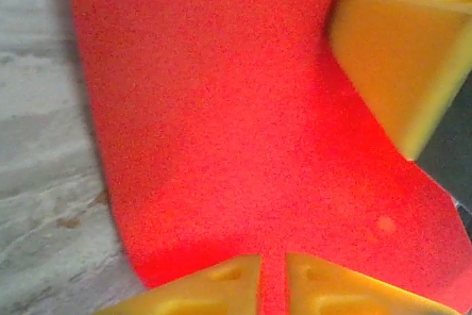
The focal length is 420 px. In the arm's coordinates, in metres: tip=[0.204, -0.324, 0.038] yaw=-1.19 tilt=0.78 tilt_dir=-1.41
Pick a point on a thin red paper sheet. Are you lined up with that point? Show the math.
Thin red paper sheet: at (242, 145)
Going straight down, the gripper lands at: (211, 220)
Offset right in the picture ≈ 0.012 m
Offset up in the picture ≈ 0.018 m
Picture right, in the arm's axes = (cos(yaw), sin(yaw)) = (cos(-1.19), sin(-1.19)) = (0.372, -0.928)
Picture up, in the arm's axes = (-sin(yaw), cos(yaw)) = (0.928, 0.372)
Move = offset right * picture right + offset up * picture up = 0.012 * (0.372, -0.928) + 0.018 * (0.928, 0.372) = (0.021, -0.004) m
New position = tip + move = (0.204, -0.324) + (0.021, -0.004) = (0.225, -0.328) m
Length of the move = sqrt(0.021^2 + (-0.004)^2) = 0.021 m
Lined up (within 0.02 m)? 0.021 >= 0.02, so no
